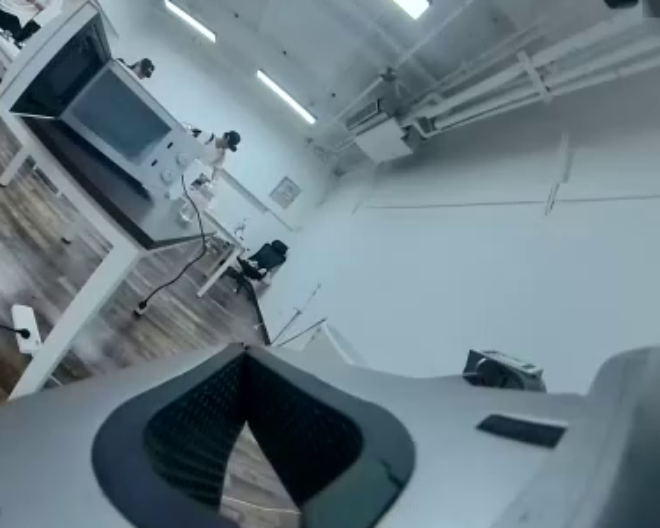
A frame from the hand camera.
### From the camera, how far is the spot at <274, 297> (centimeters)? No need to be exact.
377 cm

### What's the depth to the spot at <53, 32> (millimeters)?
159 mm

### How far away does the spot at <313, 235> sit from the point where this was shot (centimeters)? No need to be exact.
424 cm

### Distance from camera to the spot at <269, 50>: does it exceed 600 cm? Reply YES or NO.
NO

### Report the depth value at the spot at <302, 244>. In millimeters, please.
4296 mm

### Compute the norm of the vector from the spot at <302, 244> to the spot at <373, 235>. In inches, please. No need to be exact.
63 in

